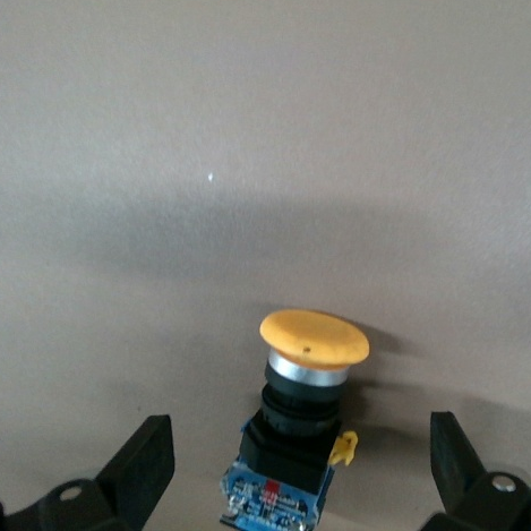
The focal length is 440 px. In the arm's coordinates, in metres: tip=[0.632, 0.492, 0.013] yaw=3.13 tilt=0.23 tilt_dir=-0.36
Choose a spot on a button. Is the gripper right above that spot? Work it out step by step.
Button: pixel (306, 424)
Where the gripper would land: (302, 420)
Gap right in the image ≈ 0.005 m
Gap up in the image ≈ 0.005 m
Image right, in the arm's axes = (cos(yaw), sin(yaw)) = (cos(3.13), sin(3.13)) = (-1.000, 0.012)
Image up, in the arm's axes = (-sin(yaw), cos(yaw)) = (-0.012, -1.000)
Move = gap right · image right + gap up · image up = 0.005 · (-1.000, 0.012) + 0.005 · (-0.012, -1.000) = (-0.005, -0.005) m
New position = tip + move = (0.632, 0.492) + (-0.005, -0.005) = (0.627, 0.487) m
Distance to move = √((-0.005)² + (-0.005)²) = 0.007 m
Lined up (within 0.02 m)? 0.007 < 0.02, so yes
